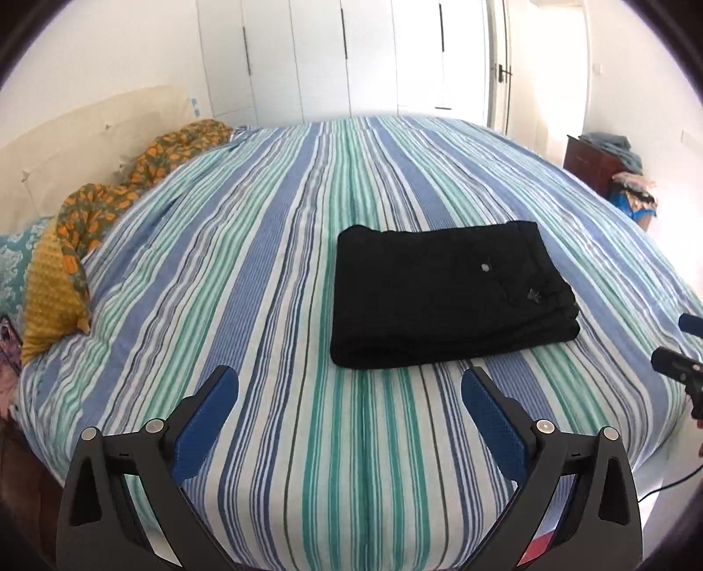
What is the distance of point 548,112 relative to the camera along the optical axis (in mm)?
1960

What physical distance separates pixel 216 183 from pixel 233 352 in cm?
62.3

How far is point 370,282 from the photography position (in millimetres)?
319

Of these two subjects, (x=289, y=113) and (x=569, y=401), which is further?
(x=289, y=113)

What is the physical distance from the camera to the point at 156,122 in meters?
0.849

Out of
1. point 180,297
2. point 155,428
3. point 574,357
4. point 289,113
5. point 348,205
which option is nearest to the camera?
point 155,428

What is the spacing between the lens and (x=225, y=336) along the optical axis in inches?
12.07

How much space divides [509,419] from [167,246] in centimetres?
61.2

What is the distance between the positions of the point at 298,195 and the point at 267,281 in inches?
11.42

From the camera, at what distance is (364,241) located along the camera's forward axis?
39.0 cm

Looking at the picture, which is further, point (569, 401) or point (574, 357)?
point (574, 357)

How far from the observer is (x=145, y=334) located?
12.42 inches

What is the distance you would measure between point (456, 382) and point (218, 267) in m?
0.384

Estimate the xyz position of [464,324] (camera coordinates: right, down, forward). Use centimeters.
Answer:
(11.6, 3.4, 25.5)

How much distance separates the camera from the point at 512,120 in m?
2.021

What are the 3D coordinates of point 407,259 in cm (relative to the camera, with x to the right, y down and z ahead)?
(7.6, -4.1, 34.7)

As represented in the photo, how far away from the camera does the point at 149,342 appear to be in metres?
0.307

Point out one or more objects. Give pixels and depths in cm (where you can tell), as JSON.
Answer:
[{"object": "orange patterned blanket", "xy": [132, 189], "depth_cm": 60.8}, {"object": "dark wooden cabinet", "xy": [589, 163]}, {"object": "yellow pillow", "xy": [48, 299]}, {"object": "black pants", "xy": [448, 294], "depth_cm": 28.8}, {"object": "cream headboard", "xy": [66, 141]}, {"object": "striped bedspread", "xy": [273, 272], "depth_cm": 39.3}]
